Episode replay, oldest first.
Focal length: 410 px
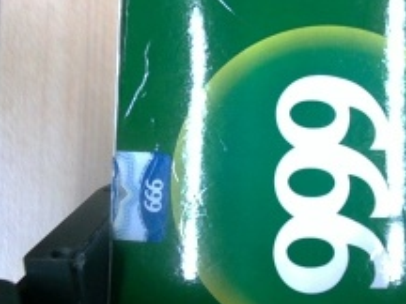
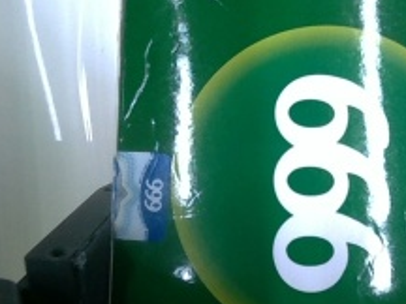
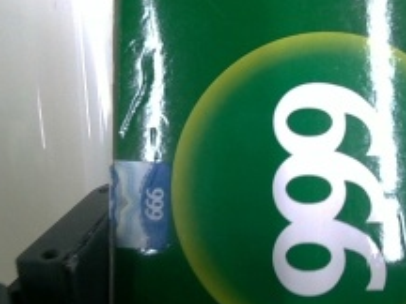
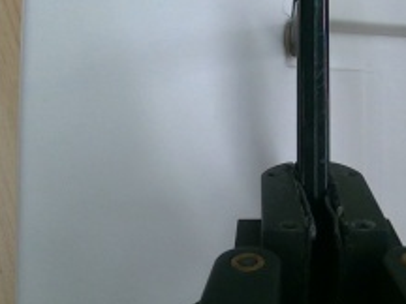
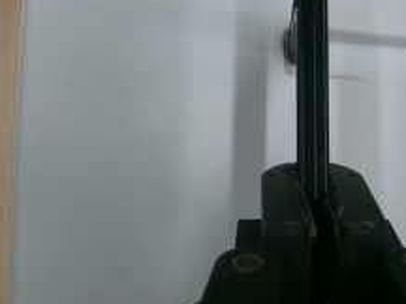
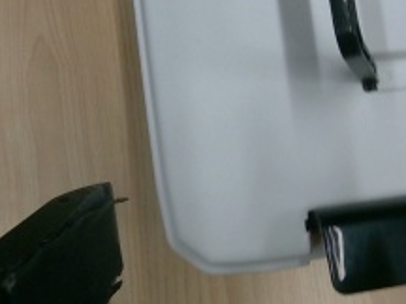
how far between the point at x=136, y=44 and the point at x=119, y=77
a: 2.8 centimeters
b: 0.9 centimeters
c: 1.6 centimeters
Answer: a
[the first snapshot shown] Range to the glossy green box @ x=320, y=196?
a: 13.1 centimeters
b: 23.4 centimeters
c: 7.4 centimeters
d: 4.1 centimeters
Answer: c
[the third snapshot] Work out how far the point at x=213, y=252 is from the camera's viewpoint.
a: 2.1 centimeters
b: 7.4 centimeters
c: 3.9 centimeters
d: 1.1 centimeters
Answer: b
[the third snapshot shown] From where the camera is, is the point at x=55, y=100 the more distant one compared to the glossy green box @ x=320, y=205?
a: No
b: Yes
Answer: b
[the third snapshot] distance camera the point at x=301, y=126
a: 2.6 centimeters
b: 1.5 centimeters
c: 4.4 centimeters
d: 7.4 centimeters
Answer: d
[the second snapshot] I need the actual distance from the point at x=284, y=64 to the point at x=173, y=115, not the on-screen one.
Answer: 2.2 centimeters
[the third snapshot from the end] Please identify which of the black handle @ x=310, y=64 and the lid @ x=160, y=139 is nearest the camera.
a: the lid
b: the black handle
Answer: b
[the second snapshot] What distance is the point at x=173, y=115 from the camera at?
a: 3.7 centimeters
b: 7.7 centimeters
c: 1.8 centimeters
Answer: b
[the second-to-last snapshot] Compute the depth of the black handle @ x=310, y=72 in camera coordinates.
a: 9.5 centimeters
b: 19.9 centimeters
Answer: a
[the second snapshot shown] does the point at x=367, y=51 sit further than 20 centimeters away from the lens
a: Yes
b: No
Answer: b
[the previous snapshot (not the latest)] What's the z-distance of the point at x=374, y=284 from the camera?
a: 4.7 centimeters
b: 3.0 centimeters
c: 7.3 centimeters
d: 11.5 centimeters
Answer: c
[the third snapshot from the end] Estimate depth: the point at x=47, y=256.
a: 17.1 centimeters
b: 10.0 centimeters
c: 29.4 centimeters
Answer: a
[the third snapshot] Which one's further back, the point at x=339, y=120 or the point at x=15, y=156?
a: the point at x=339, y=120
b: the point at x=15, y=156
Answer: b
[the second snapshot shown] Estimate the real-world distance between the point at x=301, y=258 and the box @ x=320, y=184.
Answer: 1.4 centimeters
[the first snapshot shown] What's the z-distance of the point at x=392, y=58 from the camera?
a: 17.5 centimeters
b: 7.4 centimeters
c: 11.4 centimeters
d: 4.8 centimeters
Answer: b
